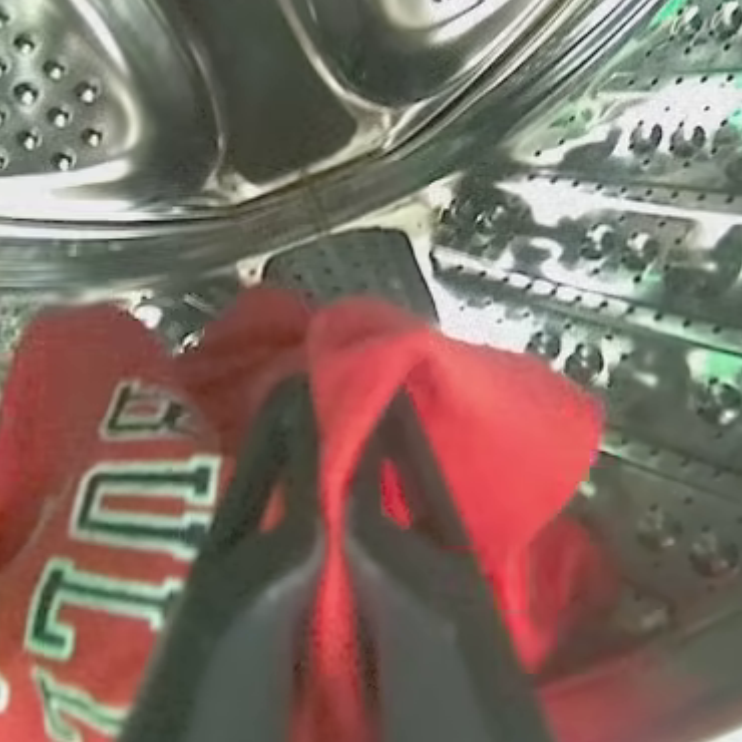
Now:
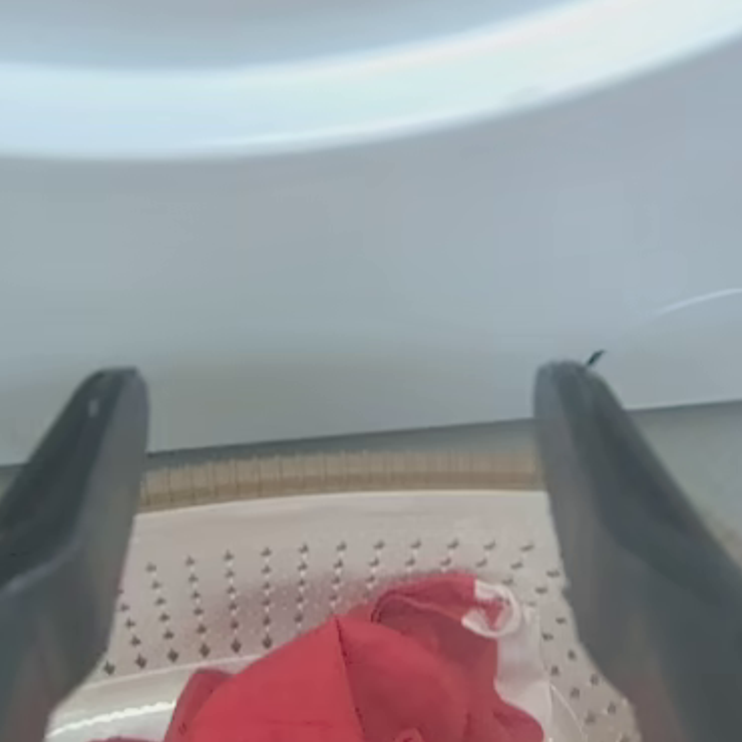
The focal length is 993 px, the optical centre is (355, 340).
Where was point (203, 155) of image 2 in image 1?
out of view
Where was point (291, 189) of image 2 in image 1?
out of view
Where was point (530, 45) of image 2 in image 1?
out of view
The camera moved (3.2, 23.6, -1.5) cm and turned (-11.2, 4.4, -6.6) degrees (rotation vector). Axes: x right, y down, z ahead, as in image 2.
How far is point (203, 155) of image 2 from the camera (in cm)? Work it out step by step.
Same point in image 1: out of view, so can't triangulate
Depth by eye ≈ 25.4 cm
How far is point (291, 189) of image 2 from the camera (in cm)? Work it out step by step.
Same point in image 1: out of view, so can't triangulate
Depth by eye ≈ 27.0 cm
